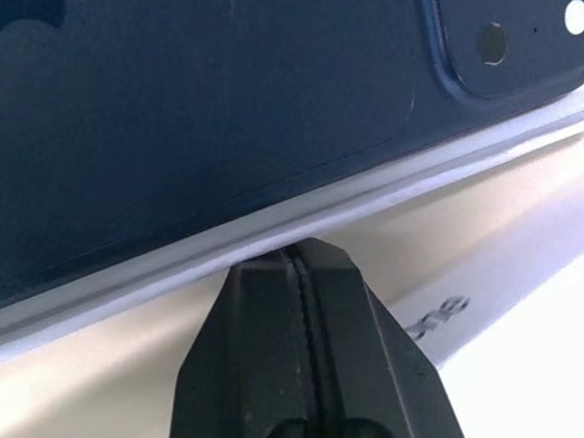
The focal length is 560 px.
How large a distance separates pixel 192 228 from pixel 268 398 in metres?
0.03

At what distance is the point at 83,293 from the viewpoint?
0.08 meters

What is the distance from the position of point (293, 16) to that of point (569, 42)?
64 millimetres

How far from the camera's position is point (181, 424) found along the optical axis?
61 mm

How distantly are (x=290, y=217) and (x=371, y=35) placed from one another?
34mm

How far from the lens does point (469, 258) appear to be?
12.6cm

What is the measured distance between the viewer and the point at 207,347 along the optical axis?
69 millimetres

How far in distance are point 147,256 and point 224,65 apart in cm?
3.1

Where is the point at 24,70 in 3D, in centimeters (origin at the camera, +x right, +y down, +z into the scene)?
(-3.6, -2.0, 7.0)

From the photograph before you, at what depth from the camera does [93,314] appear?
0.07 meters

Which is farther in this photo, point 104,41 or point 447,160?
point 447,160

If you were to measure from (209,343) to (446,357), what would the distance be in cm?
5.0

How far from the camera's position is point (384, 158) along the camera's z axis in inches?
3.86

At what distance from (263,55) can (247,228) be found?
27mm

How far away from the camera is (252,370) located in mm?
63

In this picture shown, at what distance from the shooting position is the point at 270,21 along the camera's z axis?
8.5 cm

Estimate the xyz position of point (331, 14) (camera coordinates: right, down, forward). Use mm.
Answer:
(6, -33, 89)

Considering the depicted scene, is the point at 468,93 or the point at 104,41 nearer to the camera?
the point at 104,41

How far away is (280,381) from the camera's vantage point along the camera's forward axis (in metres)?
0.06

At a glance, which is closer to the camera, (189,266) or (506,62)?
(189,266)

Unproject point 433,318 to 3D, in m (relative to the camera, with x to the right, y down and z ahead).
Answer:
(0.027, 0.019, 0.111)
